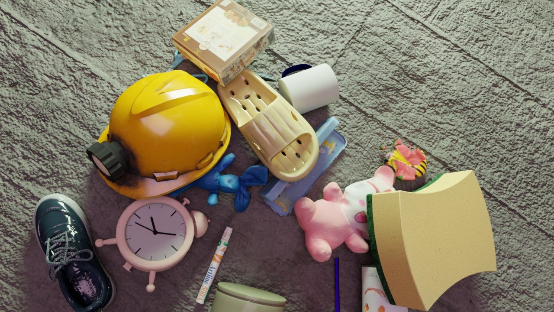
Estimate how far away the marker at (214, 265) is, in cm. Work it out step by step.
Edges: (229, 227), (199, 303)
Actual size across the view ≈ 15.3 cm
Size in the image = √((229 − 199)² + (303 − 227)²) = 82 px
Focal length ≈ 400 px
Distance from the camera = focal length × actual size / size in the image = 400 × 15.3 / 82 = 74.6 cm
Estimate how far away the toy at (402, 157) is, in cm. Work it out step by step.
Edges: (388, 152), (423, 174)
Actual size across the view ≈ 8.4 cm
Size in the image = √((423 − 388)² + (174 − 152)²) = 41 px
Distance from the camera = focal length × actual size / size in the image = 400 × 8.4 / 41 = 82.0 cm
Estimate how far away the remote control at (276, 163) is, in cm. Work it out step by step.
Edges: (251, 146), (306, 146)
Actual size across the view ≈ 10.6 cm
Size in the image = 306 − 251 = 55 px
Distance from the camera = focal length × actual size / size in the image = 400 × 10.6 / 55 = 77.1 cm
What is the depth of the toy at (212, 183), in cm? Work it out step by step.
Edges: (169, 195), (268, 170)
Actual size across the view ≈ 18.8 cm
Size in the image = √((268 − 169)² + (195 − 170)²) = 102 px
Distance from the camera = focal length × actual size / size in the image = 400 × 18.8 / 102 = 73.7 cm
